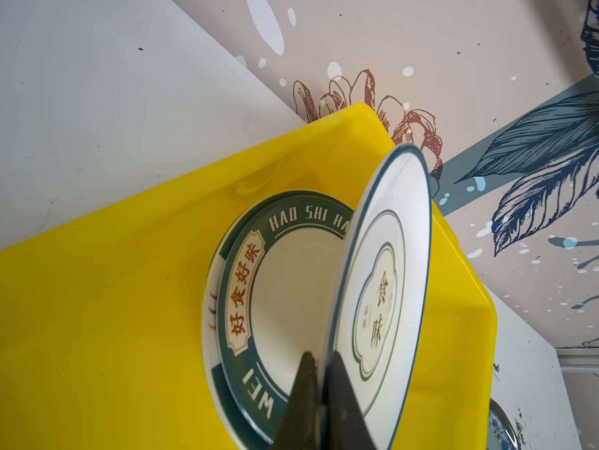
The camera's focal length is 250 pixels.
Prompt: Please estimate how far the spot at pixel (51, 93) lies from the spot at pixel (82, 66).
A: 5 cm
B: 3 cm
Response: B

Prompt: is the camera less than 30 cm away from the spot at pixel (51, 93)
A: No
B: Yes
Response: B

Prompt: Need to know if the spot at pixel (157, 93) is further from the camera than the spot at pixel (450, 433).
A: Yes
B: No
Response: A

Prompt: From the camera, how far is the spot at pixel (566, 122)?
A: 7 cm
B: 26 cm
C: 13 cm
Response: B

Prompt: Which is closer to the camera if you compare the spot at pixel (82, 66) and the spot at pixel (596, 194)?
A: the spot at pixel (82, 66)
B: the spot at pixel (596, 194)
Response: A

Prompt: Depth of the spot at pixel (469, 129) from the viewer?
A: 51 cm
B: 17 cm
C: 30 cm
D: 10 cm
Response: C

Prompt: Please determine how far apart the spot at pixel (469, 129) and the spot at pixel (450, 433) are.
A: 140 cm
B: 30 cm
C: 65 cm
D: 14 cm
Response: B

